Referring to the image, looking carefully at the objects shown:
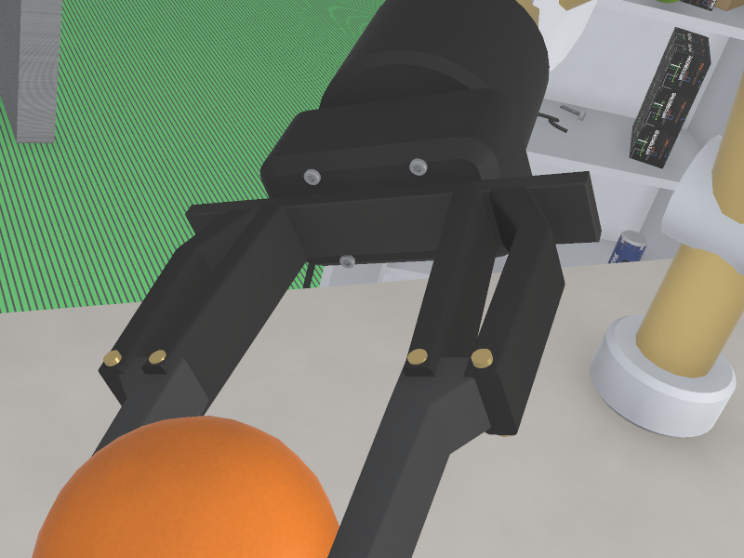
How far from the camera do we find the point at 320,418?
1.615 ft

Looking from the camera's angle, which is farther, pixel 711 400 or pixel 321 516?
pixel 711 400

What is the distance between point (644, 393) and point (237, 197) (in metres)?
1.972

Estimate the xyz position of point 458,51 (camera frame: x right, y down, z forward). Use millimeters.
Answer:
(26, -69, 287)

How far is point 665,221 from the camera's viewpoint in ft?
1.671

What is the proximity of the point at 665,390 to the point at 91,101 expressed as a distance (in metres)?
2.410

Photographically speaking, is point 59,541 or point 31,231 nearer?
point 59,541

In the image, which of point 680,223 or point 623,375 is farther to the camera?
point 623,375

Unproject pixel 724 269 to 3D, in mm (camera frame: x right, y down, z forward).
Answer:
(188, -5, 502)

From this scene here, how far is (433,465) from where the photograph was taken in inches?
7.99

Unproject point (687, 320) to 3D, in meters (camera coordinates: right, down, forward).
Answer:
(0.176, 0.023, 0.523)

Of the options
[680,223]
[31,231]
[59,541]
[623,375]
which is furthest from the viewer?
[31,231]

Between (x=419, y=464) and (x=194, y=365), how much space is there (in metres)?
0.079

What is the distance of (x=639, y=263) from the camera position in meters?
0.718

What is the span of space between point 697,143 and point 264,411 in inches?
61.84

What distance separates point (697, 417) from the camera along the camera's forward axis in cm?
53.7

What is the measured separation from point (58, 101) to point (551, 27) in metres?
2.462

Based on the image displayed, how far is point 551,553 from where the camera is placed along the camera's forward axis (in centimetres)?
45.2

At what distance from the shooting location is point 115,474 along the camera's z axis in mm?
177

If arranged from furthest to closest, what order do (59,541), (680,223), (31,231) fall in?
(31,231), (680,223), (59,541)

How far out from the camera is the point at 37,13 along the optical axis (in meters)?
2.212

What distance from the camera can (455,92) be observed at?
0.919 ft

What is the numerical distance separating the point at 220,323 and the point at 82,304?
69.13 inches
